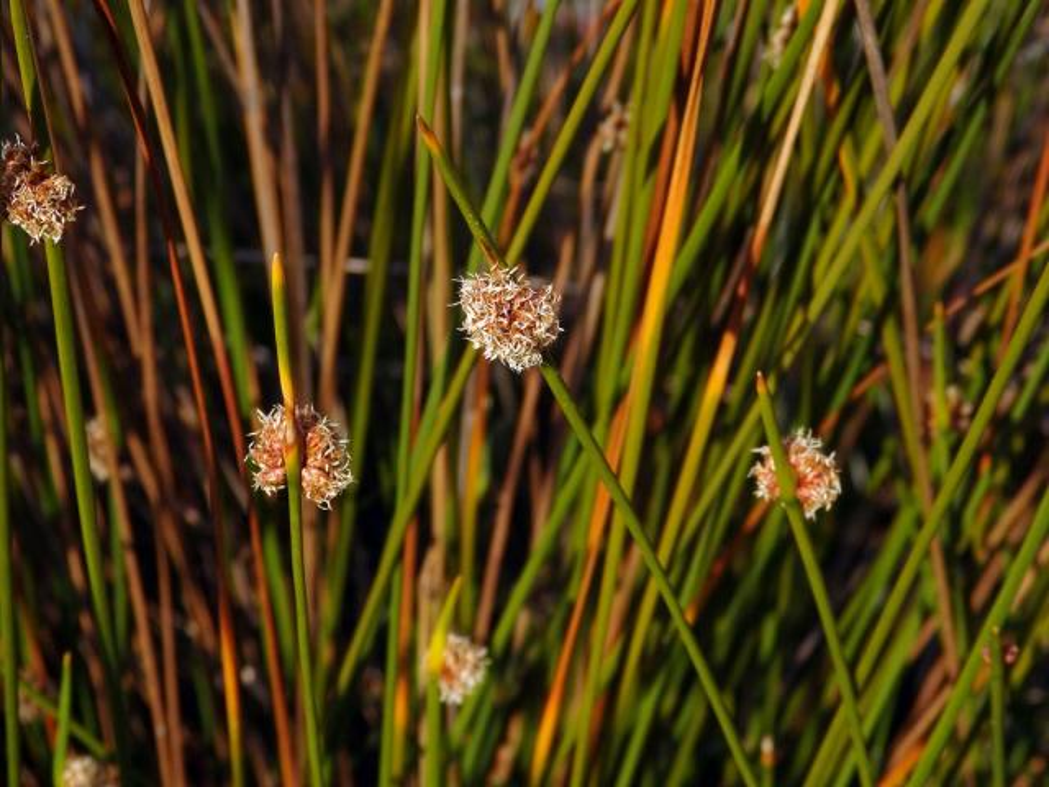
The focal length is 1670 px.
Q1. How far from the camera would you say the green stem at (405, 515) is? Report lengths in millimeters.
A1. Close to 263 mm.

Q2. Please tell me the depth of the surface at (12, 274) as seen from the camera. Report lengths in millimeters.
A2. The camera is 306 mm from the surface at (12, 274).

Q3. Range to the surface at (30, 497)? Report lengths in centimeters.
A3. It's roughly 34.2 cm from the lens.

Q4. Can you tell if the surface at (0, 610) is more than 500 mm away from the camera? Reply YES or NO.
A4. NO.

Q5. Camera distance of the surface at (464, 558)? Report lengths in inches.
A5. Roughly 12.7 in from the viewpoint.

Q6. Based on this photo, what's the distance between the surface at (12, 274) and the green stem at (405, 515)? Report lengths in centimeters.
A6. Just about 9.6 cm.

